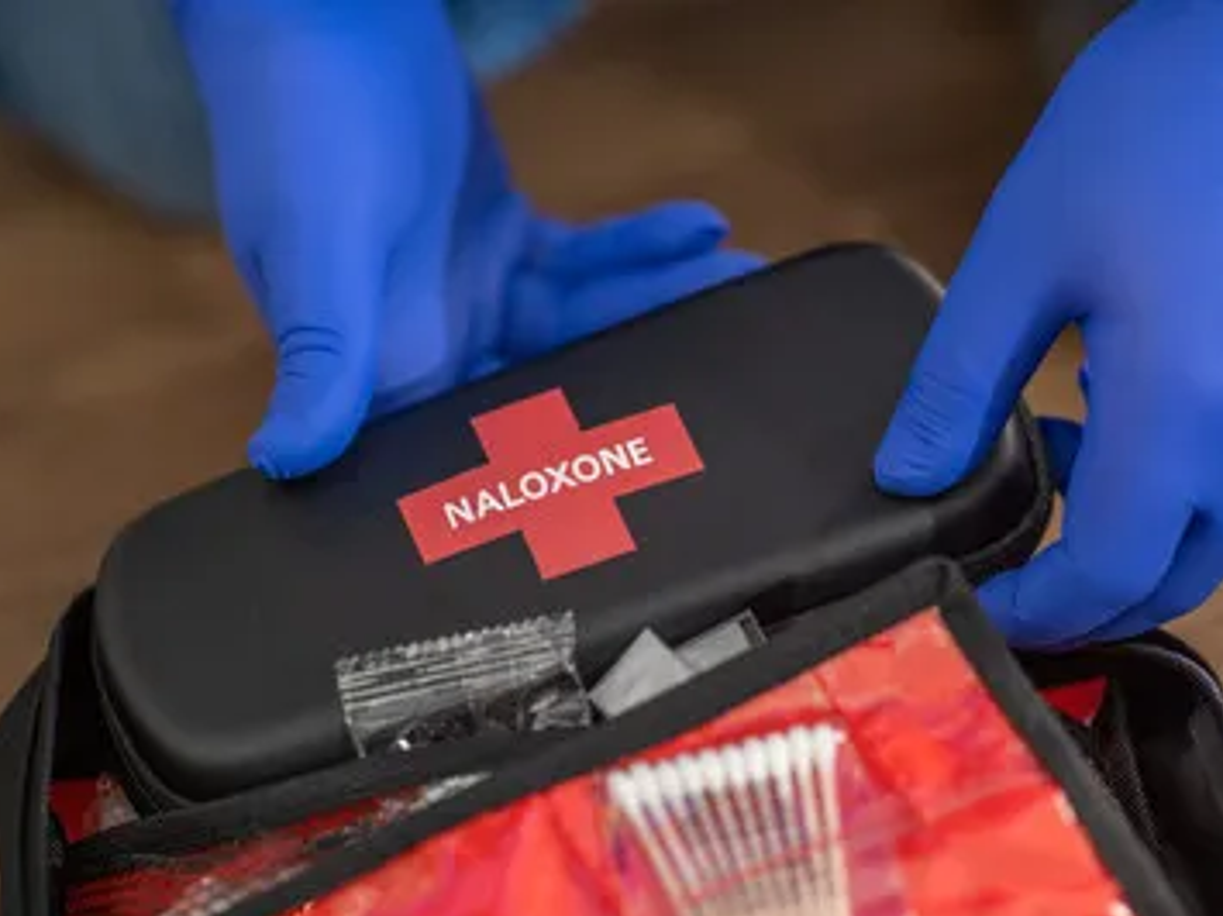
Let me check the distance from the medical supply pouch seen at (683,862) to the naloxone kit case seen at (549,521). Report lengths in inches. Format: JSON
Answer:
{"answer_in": 3.6}
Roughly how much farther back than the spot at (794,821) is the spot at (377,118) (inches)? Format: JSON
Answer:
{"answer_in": 4.9}
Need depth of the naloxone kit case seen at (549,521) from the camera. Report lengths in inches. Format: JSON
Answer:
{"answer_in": 21.5}
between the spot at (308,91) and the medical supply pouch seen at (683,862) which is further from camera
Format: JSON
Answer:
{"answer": "spot at (308,91)"}
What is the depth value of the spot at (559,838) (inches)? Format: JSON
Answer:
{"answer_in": 18.9}
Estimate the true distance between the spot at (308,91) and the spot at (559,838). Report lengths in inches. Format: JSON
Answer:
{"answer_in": 7.8}
